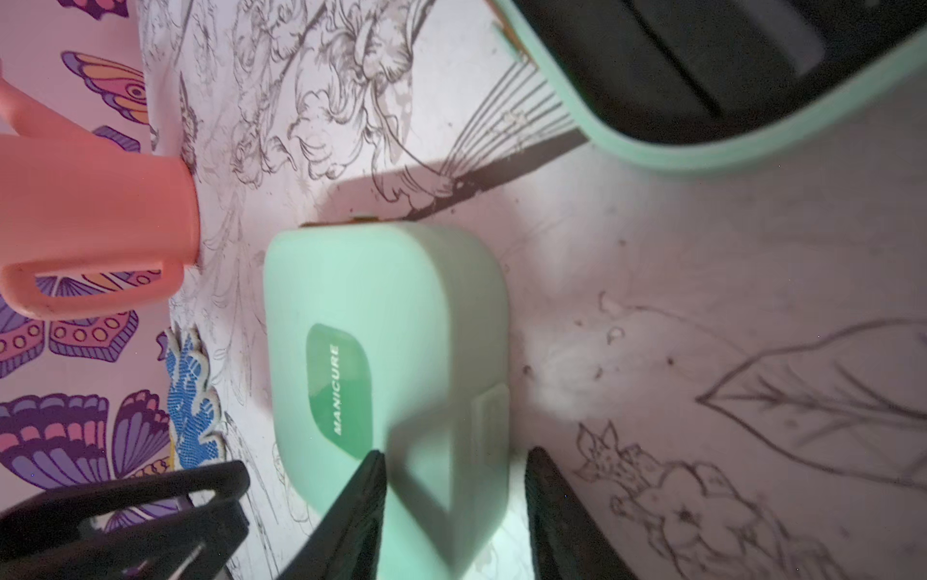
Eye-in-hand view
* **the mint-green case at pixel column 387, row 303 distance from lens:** 9.0cm
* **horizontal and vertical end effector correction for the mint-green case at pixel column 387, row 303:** left 2.0cm, up 4.3cm
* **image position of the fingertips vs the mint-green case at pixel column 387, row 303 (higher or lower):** lower
